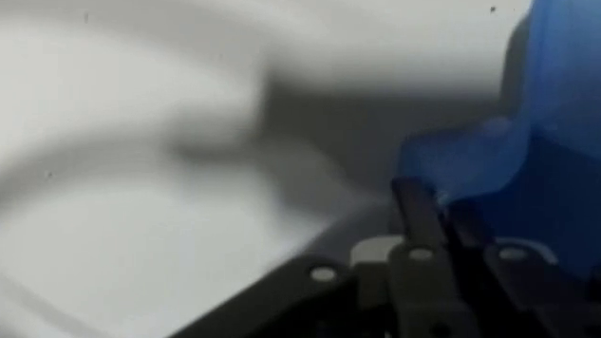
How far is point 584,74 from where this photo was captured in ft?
0.596

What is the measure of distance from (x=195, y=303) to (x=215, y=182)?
4.3 centimetres

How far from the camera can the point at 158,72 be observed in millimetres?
178

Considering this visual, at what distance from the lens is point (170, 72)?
0.178 meters

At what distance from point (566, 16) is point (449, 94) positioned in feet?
0.120

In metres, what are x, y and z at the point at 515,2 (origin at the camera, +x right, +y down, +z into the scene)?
(0.058, -0.045, 0.185)

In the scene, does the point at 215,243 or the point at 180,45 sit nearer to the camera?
the point at 180,45

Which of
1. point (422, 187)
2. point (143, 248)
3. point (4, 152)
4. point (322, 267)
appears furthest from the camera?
point (143, 248)

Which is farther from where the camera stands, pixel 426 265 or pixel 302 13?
pixel 302 13

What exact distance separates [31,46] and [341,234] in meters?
0.101

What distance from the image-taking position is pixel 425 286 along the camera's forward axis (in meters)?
0.117

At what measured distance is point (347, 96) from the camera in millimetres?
190

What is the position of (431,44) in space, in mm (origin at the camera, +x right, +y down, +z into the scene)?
(35, -34, 187)

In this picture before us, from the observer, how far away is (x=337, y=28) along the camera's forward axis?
0.180m

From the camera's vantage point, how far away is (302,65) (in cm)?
18.3

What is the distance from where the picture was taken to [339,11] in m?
0.178

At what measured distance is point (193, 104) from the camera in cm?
18.3

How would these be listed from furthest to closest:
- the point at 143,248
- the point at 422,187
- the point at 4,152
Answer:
the point at 143,248, the point at 4,152, the point at 422,187

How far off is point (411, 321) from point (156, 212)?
112mm

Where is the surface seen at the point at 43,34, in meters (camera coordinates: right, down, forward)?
(-0.062, -0.033, 0.168)

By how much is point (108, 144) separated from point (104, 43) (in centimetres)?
2.8

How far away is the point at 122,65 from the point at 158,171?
0.104ft
